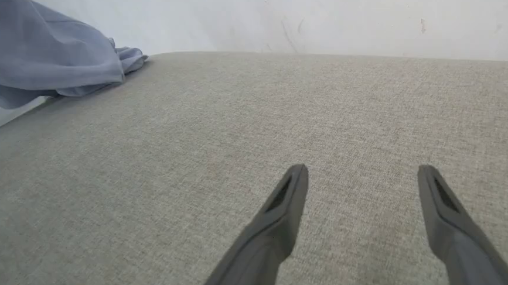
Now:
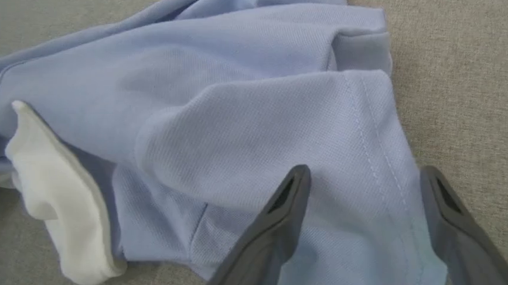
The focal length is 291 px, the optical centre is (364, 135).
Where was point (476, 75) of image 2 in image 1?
out of view
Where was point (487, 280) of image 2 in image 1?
on the gripper
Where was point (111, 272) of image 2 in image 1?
out of view
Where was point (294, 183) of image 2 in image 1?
on the gripper
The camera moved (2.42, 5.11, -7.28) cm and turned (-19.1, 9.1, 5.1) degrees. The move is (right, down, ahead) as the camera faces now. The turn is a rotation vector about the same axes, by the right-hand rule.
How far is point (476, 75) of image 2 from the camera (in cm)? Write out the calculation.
Match in image 1: out of view, so can't triangulate
Estimated depth ≈ 20.2 cm
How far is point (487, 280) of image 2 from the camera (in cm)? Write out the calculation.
Match in image 1: it moves with the camera, so can't triangulate
Estimated depth ≈ 6.5 cm
